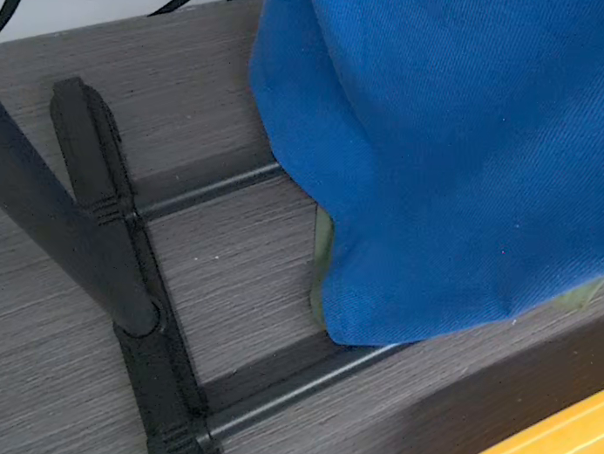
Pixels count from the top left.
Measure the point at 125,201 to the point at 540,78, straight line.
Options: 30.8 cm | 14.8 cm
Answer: 30.8 cm
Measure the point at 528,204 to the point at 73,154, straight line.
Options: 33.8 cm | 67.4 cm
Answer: 33.8 cm
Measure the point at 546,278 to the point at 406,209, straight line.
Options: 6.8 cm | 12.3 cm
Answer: 12.3 cm
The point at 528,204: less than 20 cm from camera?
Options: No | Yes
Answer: No
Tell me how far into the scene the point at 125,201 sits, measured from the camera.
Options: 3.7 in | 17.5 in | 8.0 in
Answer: 17.5 in
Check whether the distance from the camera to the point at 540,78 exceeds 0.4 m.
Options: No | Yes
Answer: No
